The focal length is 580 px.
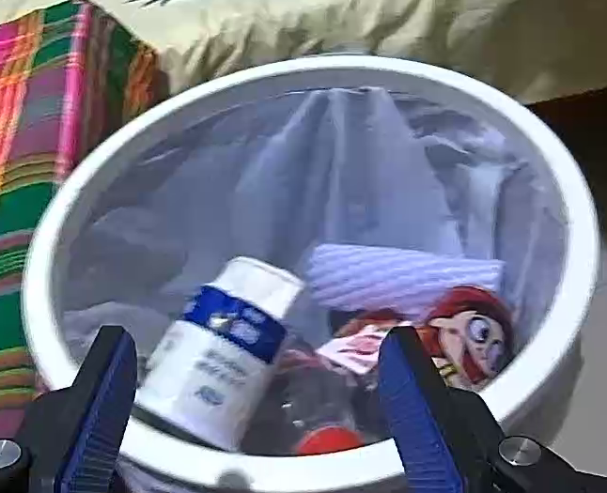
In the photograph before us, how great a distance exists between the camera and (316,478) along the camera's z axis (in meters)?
0.155

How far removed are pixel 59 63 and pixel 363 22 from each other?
13.05 inches

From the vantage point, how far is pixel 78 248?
10.10 inches

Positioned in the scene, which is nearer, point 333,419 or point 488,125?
point 333,419

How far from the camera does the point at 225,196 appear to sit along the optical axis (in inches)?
13.13

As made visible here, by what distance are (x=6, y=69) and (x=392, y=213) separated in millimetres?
322

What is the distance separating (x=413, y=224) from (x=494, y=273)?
0.067 m

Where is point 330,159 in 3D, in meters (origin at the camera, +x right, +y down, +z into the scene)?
(0.016, -0.050, 0.334)

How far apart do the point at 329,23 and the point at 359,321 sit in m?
0.376

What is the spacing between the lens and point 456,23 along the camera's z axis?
1.940 feet

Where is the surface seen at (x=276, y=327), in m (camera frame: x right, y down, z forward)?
(-0.011, 0.034, 0.242)

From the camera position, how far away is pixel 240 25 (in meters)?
0.568

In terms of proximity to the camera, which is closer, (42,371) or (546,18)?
(42,371)

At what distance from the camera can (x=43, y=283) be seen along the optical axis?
0.731 feet

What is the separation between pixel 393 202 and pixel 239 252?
0.096 m

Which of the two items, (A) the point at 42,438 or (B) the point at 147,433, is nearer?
(A) the point at 42,438

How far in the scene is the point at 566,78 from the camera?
65.8 cm

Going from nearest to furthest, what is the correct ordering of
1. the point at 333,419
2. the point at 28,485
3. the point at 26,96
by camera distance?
the point at 28,485 < the point at 333,419 < the point at 26,96

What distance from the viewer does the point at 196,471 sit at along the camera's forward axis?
16.1cm

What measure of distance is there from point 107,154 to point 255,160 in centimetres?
8.7

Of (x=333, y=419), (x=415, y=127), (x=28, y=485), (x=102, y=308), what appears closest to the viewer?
(x=28, y=485)

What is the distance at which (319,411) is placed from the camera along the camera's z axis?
0.804ft

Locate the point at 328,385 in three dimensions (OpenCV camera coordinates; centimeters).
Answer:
(1.2, 6.3, 25.9)
